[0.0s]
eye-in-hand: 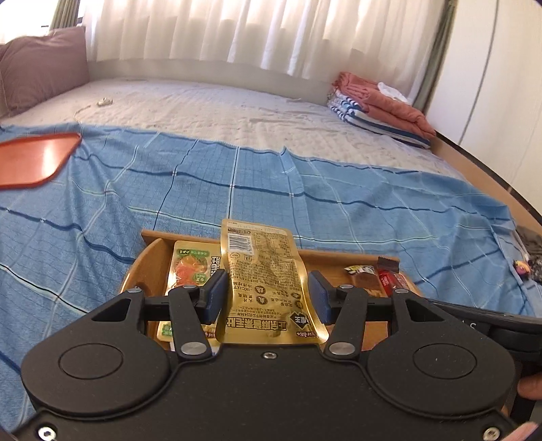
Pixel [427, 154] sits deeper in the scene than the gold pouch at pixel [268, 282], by 1002 mm.
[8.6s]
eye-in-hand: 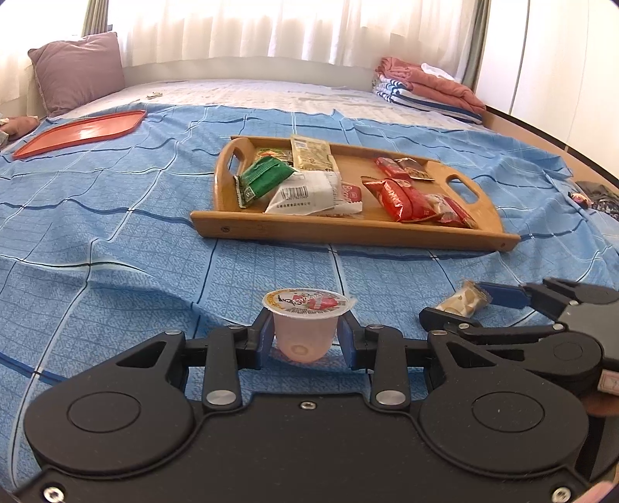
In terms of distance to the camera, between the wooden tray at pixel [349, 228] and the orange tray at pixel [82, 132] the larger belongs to the orange tray.
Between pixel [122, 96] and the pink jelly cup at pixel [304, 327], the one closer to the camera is the pink jelly cup at pixel [304, 327].
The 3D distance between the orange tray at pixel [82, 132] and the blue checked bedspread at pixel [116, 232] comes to 545 mm.
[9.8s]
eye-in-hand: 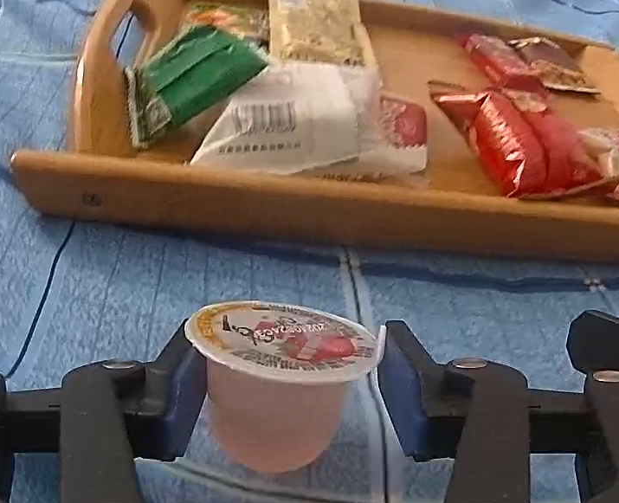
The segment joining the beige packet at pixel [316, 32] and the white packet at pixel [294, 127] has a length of 149 mm.
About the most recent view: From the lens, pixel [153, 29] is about 354 mm away.
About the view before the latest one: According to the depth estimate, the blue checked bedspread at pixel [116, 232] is 238 mm from the camera.
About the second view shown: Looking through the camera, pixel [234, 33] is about 1257 mm away.
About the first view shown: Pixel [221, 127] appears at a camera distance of 732 mm.
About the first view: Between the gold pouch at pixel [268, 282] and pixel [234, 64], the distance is 1428 mm.
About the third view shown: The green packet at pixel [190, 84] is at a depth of 268 mm.
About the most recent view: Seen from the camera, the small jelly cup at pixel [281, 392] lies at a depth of 132 mm.
